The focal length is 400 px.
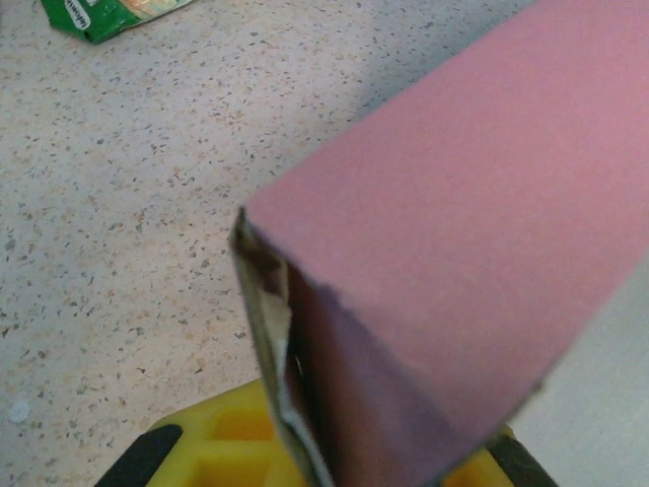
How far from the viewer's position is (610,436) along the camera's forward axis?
0.143m

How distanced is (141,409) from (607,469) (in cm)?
16.8

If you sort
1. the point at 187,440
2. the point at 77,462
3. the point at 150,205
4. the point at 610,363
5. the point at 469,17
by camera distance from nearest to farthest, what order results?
the point at 187,440 → the point at 77,462 → the point at 610,363 → the point at 150,205 → the point at 469,17

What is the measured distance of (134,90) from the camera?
8.35 inches

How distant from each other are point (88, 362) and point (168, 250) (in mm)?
53

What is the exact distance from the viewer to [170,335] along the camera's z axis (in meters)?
0.155

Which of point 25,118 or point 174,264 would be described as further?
point 25,118

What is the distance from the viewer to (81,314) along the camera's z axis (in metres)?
0.157

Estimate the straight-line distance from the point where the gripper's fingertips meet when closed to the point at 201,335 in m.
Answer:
0.080

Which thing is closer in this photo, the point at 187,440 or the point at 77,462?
the point at 187,440

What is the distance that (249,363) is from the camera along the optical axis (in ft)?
0.495

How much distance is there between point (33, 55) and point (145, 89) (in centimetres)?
7.2

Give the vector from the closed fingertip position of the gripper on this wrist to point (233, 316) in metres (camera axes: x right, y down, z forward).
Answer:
(-0.038, -0.005, 0.066)

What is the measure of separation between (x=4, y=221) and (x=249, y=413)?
17.1 cm

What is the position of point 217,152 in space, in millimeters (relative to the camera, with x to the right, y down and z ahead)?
(-53, -45, 196)

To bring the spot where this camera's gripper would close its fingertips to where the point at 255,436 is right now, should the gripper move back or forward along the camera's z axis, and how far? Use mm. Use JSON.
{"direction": "back", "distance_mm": 20}

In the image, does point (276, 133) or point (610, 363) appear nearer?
point (610, 363)

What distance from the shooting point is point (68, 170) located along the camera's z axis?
188 millimetres

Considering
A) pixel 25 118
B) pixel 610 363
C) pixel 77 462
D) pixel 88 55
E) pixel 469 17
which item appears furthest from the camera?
pixel 469 17

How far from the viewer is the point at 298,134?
202 mm

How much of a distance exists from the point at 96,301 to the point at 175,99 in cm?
11.3

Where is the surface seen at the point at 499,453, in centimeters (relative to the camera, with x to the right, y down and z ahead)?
(2.6, 3.1, 5.7)

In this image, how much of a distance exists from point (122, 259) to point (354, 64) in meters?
0.163

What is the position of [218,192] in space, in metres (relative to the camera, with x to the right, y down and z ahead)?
(-0.050, -0.024, 0.185)

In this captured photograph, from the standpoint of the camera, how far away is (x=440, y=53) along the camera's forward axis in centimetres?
23.5

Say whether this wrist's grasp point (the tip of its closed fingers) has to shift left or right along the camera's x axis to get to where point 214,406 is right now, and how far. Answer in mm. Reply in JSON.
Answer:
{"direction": "left", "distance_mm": 21}

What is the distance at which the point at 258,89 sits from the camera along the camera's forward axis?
216 millimetres
